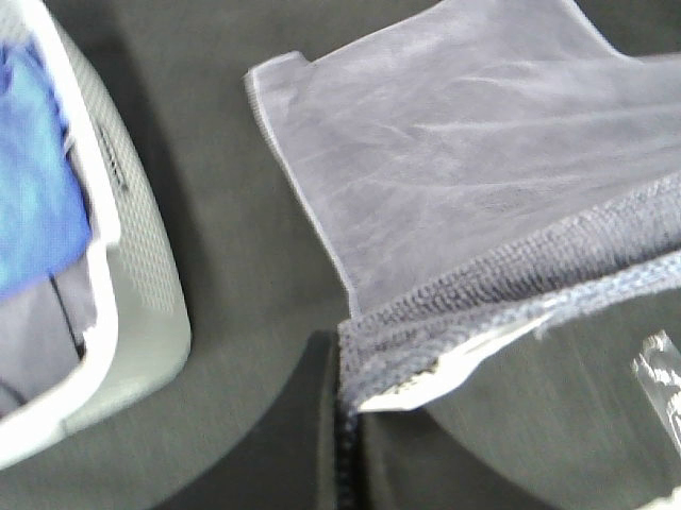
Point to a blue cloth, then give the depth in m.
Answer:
[37,191], 0.413 m

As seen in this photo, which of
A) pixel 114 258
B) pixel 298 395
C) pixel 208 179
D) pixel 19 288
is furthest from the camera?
pixel 208 179

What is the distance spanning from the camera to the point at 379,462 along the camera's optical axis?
2.74 inches

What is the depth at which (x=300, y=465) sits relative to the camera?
68 millimetres

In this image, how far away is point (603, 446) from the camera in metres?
0.435

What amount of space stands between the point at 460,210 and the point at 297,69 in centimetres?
21.4

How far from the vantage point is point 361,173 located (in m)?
0.496

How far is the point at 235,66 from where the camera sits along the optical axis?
529 mm

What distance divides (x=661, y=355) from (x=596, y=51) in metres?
0.290

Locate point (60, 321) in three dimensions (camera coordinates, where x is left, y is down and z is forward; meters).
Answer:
(0.219, 0.071, 0.417)

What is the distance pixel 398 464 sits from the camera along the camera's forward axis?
6.8 centimetres

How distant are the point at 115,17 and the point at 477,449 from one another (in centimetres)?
53.9

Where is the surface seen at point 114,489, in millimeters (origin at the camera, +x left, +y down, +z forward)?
(185, 213, 438)

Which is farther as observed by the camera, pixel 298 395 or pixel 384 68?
pixel 384 68

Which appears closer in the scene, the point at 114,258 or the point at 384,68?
the point at 114,258

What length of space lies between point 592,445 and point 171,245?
1.313 ft

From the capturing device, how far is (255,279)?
47.7cm

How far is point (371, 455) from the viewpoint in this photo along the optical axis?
0.239 feet
